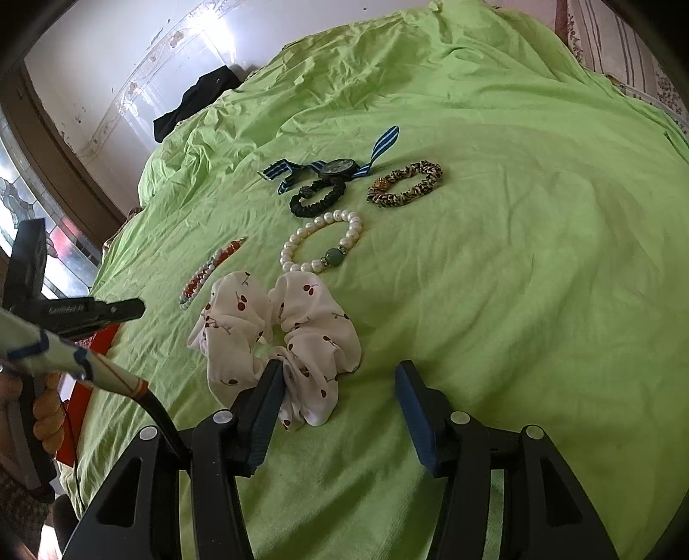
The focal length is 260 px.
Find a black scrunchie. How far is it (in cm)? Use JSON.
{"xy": [312, 210], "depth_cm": 22.5}
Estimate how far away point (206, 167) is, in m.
0.488
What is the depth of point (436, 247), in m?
0.145
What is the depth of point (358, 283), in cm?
15.5
